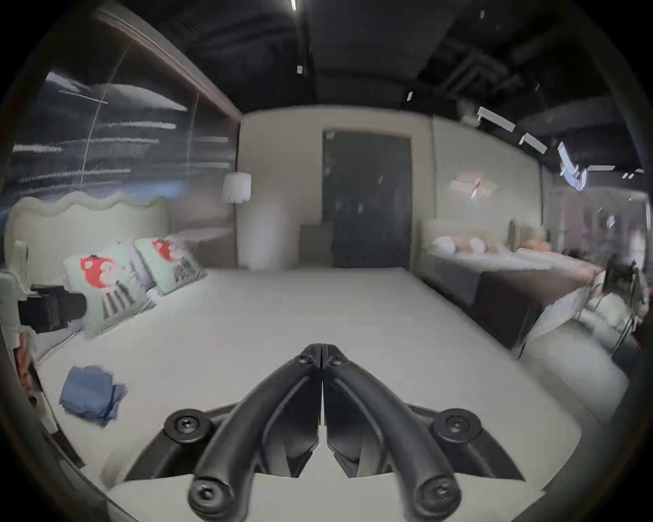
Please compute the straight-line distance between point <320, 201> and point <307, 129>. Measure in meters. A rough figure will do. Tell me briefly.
The straight-line distance between point <320, 201> and point <307, 129> is 1.2 m.

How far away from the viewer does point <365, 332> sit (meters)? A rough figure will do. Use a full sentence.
The distance between the camera and point <365, 332> comes out to 0.6 m.

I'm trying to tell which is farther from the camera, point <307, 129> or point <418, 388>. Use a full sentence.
When point <307, 129> and point <418, 388> are compared by camera distance, the farther is point <307, 129>.

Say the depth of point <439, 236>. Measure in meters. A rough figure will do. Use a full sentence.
The estimated depth of point <439, 236> from the camera is 2.7 m.

